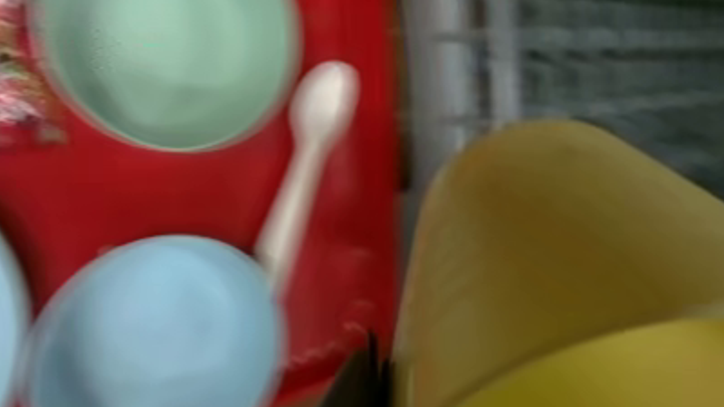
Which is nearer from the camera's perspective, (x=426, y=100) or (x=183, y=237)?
(x=183, y=237)

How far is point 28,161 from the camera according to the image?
0.29 metres

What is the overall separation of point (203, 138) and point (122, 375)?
0.13 m

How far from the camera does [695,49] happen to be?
1.863 feet

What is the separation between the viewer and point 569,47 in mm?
475

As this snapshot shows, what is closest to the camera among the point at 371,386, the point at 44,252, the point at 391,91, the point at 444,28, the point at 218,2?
the point at 371,386

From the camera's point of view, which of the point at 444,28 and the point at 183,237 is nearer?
the point at 183,237

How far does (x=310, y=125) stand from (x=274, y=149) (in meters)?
0.03

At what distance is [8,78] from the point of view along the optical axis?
0.902 ft

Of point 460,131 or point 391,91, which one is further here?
point 391,91

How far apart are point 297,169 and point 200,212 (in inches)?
2.47

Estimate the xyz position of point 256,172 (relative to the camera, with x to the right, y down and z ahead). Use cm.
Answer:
(-6.2, -1.9, 35.2)

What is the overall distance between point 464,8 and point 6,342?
11.57 inches

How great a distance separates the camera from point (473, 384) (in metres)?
0.07

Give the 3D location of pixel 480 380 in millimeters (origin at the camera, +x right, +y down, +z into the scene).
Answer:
(13, 19, 64)

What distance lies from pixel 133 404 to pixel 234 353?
0.188 feet

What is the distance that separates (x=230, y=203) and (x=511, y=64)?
179 millimetres

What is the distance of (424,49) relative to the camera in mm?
364

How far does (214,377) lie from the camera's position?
342mm

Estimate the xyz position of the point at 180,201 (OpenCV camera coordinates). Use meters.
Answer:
(-0.100, -0.001, 0.330)

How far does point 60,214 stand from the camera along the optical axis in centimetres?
29.8

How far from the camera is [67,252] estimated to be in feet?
0.99

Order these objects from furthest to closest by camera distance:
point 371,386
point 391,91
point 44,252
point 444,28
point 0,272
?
point 391,91, point 444,28, point 44,252, point 0,272, point 371,386
